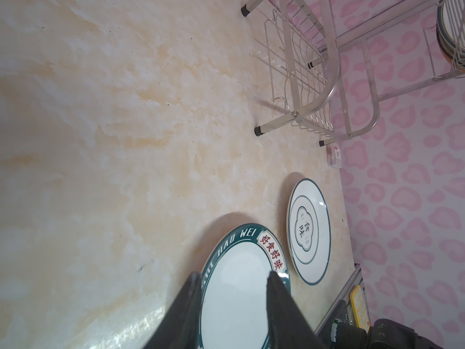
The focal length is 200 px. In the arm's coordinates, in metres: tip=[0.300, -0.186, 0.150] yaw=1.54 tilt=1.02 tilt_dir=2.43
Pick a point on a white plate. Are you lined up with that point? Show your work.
White plate: at (308, 216)
Going straight down, the gripper lands at: (120, 255)
Gap right in the picture ≈ 0.387 m
Gap up in the picture ≈ 0.039 m
Picture right, in the arm's axes = (cos(yaw), sin(yaw)) = (cos(1.54), sin(1.54)) = (0.031, 1.000)
Picture up, in the arm's axes = (-sin(yaw), cos(yaw)) = (-1.000, 0.031)
Move = gap right * picture right + gap up * picture up = 0.387 * (0.031, 1.000) + 0.039 * (-1.000, 0.031) = (-0.027, 0.388) m
New position = tip + move = (0.300, -0.186) + (-0.027, 0.388) = (0.273, 0.202) m
Length of the move = sqrt((-0.027)^2 + 0.388^2) = 0.389 m
Lined up (within 0.02 m)? 0.389 >= 0.02, so no
